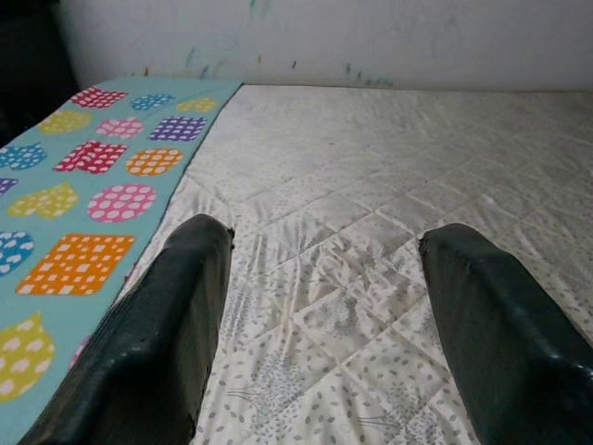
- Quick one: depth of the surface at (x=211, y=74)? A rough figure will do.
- Depth: 133 cm.
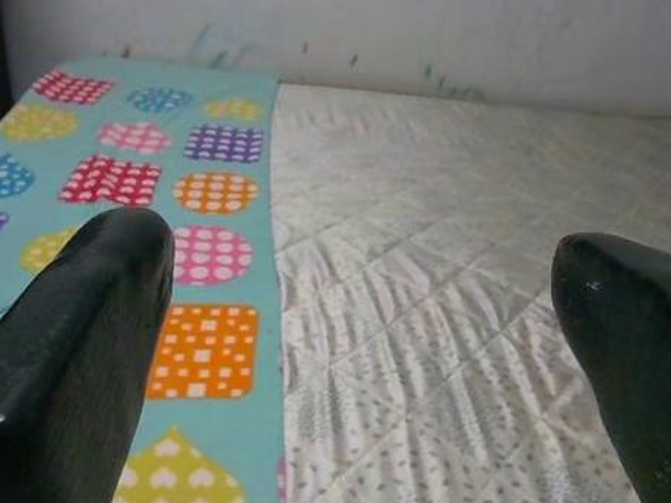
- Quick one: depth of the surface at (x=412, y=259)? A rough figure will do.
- Depth: 82 cm.
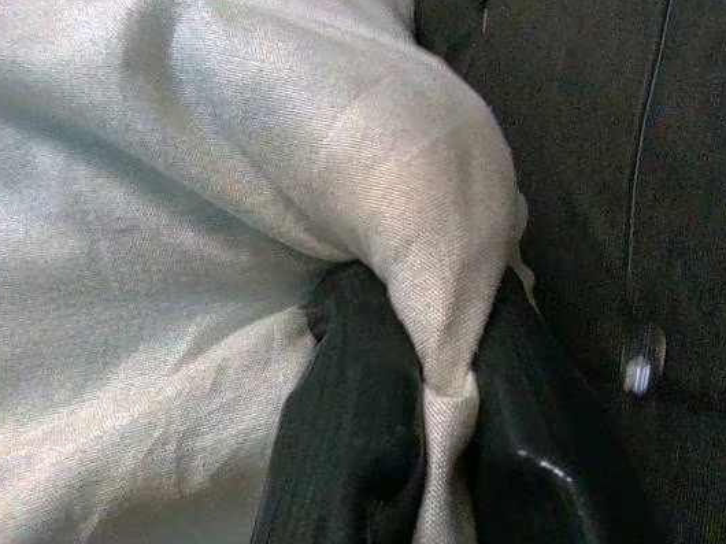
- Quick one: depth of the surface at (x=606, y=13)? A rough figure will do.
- Depth: 22 cm.
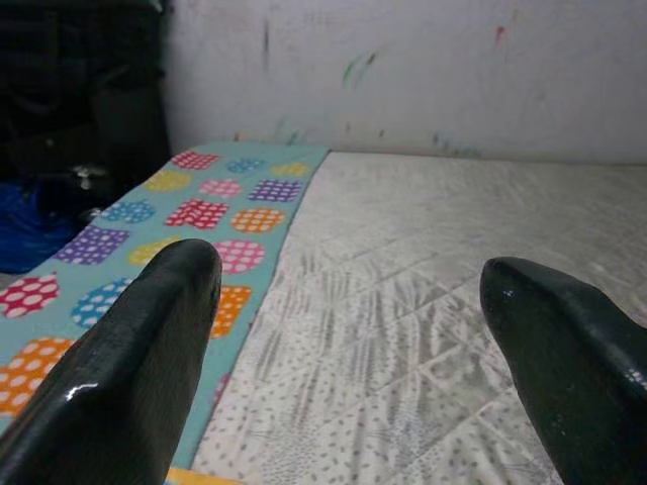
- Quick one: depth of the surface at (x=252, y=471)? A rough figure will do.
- Depth: 46 cm.
